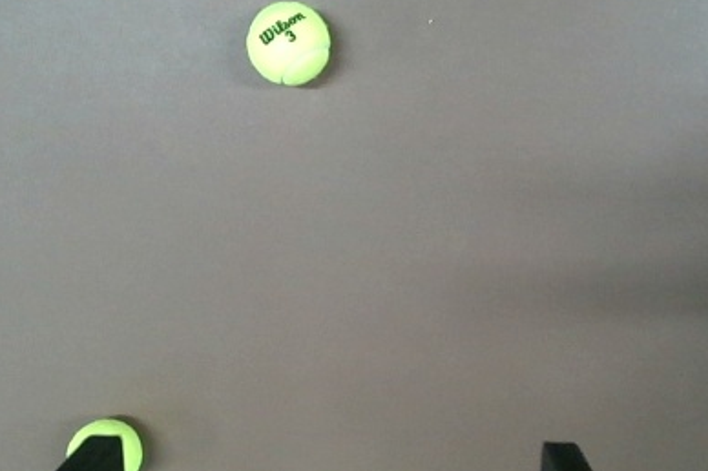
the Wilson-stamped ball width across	7 cm
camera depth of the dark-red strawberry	not in view
